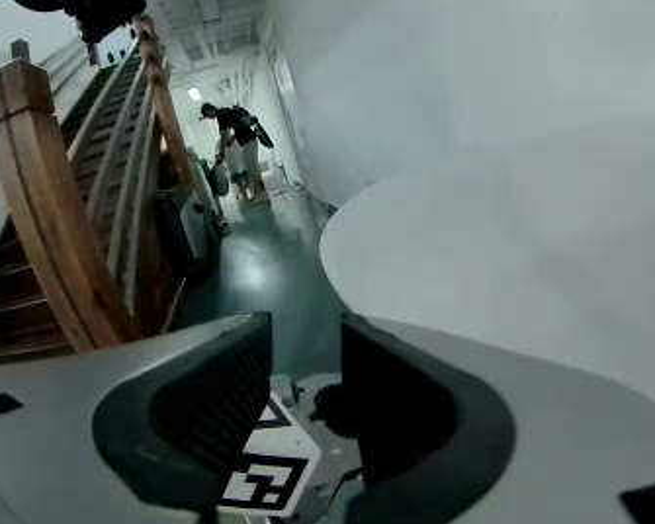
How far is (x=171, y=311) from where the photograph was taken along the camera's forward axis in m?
1.692

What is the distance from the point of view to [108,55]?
387.4cm

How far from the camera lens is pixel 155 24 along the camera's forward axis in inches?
82.39

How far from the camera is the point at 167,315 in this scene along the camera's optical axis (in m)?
1.637

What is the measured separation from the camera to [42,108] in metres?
0.529

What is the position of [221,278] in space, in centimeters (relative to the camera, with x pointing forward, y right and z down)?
(221.7, -79.2, 14.9)

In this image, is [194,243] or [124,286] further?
[194,243]

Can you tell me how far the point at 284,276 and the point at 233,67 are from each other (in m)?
3.104

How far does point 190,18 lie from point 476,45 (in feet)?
11.610

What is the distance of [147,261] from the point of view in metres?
1.510

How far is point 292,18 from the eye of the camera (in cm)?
178.7

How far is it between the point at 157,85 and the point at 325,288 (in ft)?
7.675

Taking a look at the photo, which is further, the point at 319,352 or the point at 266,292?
the point at 266,292

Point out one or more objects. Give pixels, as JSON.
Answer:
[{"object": "person", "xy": [233, 131]}, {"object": "marker cube", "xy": [253, 474]}]

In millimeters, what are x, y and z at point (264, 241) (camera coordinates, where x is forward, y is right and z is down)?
(2682, -567, -174)

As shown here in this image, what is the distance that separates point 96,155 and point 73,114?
264.6cm

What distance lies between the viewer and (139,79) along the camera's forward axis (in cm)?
162.3

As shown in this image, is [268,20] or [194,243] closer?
[194,243]
